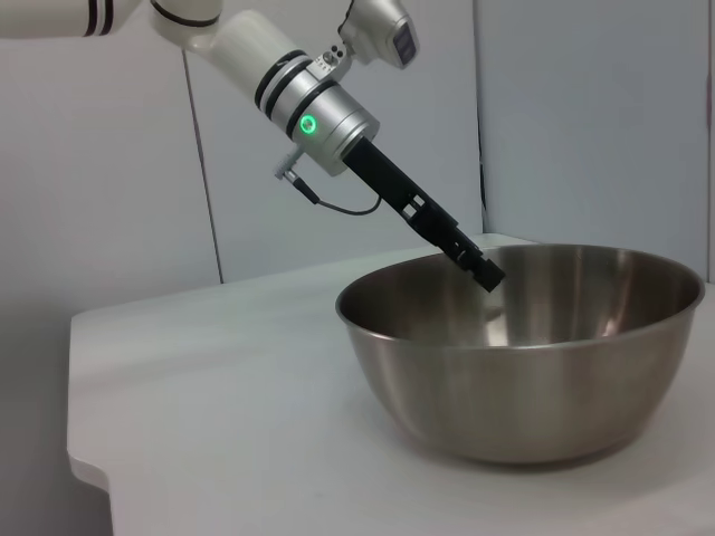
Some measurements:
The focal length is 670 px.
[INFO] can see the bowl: true
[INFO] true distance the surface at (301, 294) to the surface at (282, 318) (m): 0.09
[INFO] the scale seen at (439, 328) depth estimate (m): not in the image
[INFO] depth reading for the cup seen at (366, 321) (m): cup not visible
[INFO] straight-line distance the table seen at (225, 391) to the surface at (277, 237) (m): 0.40
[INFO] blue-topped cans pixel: can't see any blue-topped cans
